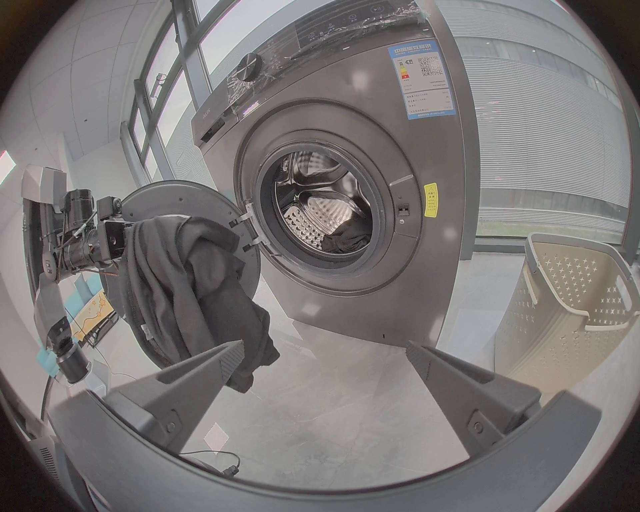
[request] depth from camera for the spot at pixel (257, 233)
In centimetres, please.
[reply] 48.2 cm
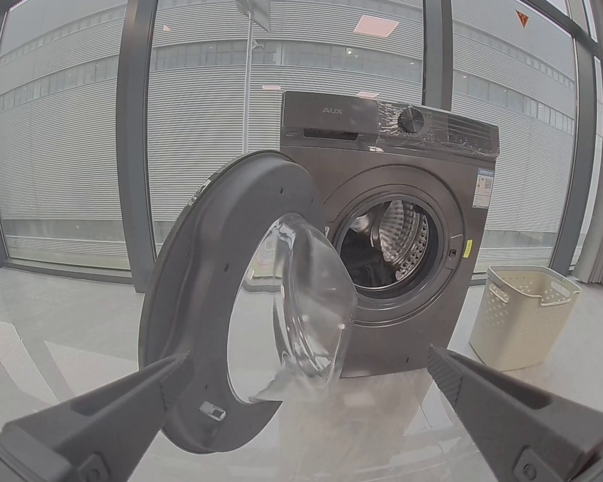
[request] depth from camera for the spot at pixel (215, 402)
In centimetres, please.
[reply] 22.4 cm
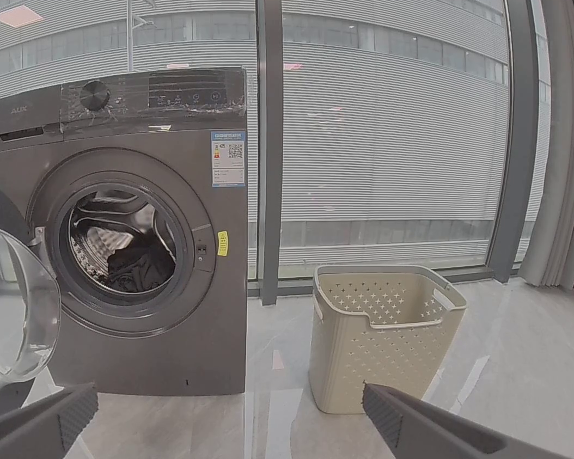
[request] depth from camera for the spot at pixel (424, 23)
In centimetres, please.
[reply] 115.9 cm
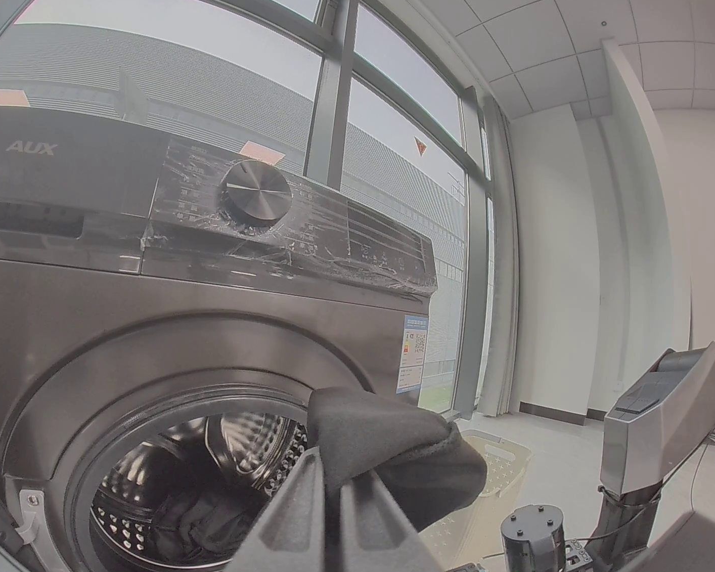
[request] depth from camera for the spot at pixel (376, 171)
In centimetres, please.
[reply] 128.1 cm
